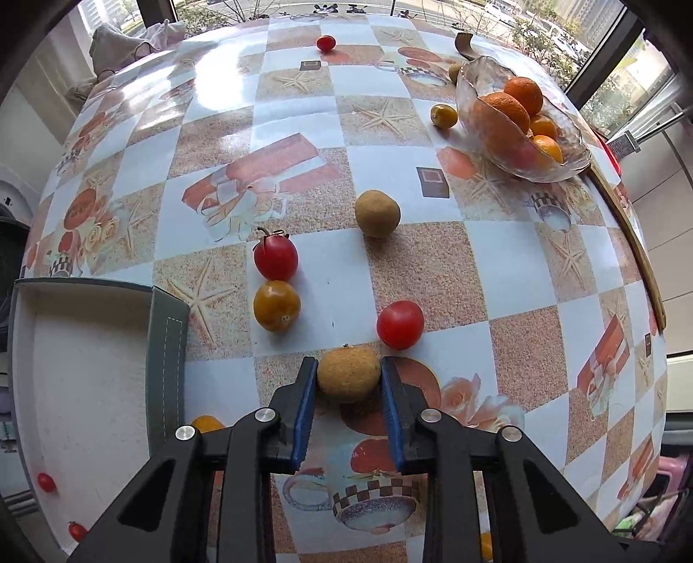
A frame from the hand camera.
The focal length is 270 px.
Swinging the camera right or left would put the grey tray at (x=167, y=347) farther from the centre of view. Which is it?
right
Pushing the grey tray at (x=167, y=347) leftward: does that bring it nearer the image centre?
no
